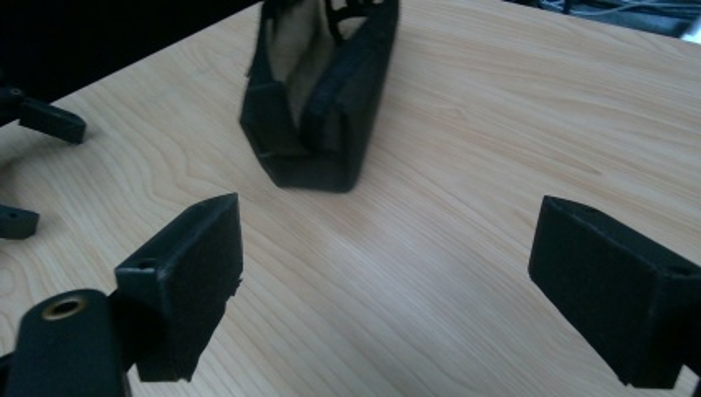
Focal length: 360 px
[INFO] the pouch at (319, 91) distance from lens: 0.187 m.
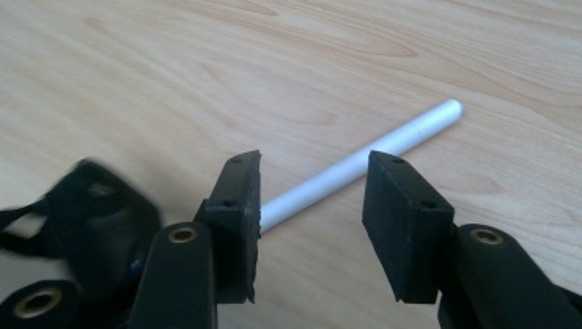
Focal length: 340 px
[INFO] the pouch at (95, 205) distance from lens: 0.131 m.
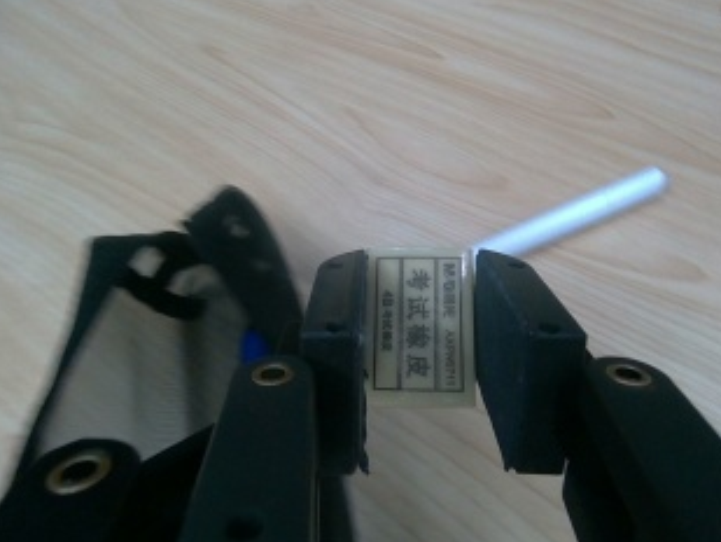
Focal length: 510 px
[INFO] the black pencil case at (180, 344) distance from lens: 0.230 m.
